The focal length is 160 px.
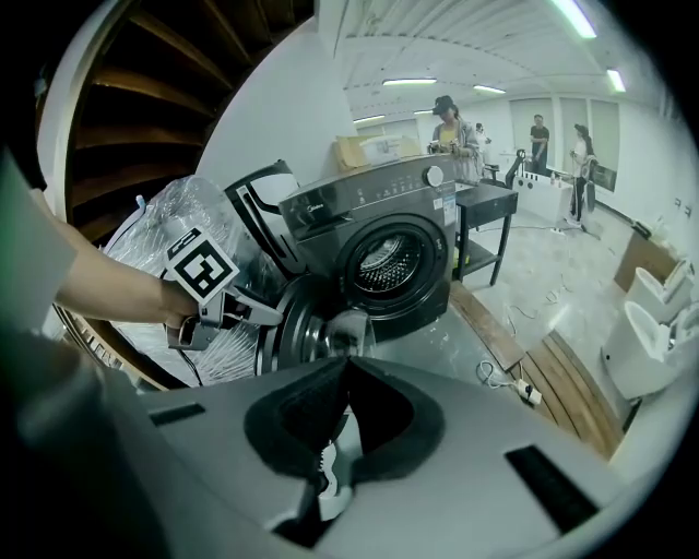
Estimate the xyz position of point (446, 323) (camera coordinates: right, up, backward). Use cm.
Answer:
(56.6, -27.2, -86.3)

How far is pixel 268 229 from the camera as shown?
3.500ft

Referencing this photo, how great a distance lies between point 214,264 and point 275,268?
722mm

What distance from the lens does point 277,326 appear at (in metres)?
0.27

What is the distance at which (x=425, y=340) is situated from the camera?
0.83 metres

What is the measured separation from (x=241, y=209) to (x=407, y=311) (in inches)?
47.65

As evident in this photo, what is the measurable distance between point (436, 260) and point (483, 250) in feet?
2.91

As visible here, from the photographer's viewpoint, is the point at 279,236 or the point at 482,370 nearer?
the point at 482,370

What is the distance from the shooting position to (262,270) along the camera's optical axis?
680 millimetres

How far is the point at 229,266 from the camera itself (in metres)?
0.18

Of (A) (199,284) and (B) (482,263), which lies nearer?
(A) (199,284)

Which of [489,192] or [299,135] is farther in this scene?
[299,135]

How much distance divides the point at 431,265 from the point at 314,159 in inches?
55.87

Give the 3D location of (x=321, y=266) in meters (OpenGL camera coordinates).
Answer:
(-0.096, 0.036, -0.565)

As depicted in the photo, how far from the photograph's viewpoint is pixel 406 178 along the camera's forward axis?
437 millimetres

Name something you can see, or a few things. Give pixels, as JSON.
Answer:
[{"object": "cable", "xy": [525, 383]}]

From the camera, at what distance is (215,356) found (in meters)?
0.46

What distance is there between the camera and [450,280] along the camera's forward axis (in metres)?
0.73
